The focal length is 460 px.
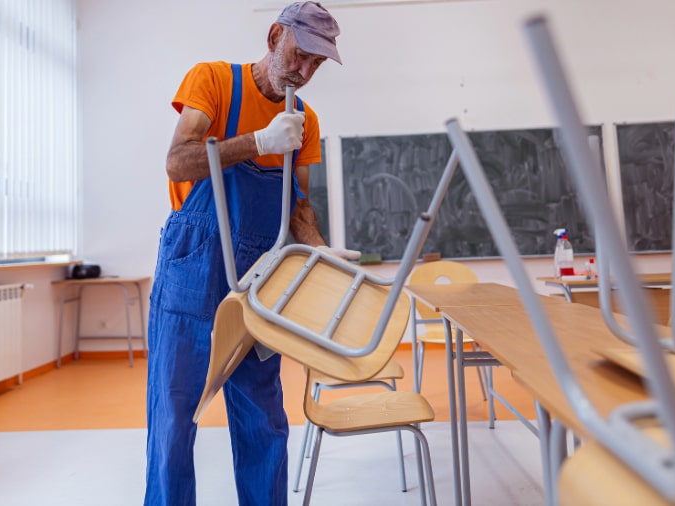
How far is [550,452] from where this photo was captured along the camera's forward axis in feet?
2.02

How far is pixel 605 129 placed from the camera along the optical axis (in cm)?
420

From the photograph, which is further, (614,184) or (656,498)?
(614,184)

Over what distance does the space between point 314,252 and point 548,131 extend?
12.4ft

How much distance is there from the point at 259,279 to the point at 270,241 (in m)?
0.40

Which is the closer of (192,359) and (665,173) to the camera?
(192,359)

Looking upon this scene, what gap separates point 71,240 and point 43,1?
6.33ft

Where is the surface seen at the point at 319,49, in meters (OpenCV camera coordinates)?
(-0.04, -0.46, 1.06)

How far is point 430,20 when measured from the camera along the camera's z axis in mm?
4205

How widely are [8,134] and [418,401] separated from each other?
327 cm

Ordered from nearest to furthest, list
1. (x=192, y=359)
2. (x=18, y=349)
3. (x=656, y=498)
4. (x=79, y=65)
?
(x=656, y=498) < (x=192, y=359) < (x=18, y=349) < (x=79, y=65)

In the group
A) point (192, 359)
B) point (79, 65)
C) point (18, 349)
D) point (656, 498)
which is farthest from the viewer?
point (79, 65)

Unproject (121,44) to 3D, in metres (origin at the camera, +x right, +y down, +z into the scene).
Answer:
(-1.97, -1.89, 4.08)

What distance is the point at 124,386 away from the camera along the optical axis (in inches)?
123

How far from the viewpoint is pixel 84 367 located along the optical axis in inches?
144

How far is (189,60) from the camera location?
4.09 meters

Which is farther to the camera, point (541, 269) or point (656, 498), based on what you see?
point (541, 269)

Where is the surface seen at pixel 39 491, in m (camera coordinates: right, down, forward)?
(-1.15, 0.92, 1.71)

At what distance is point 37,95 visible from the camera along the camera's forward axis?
11.1 ft

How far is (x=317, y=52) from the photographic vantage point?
105 centimetres

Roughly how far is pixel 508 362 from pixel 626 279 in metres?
0.44

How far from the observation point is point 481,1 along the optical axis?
423cm

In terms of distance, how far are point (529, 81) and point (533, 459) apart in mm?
3321
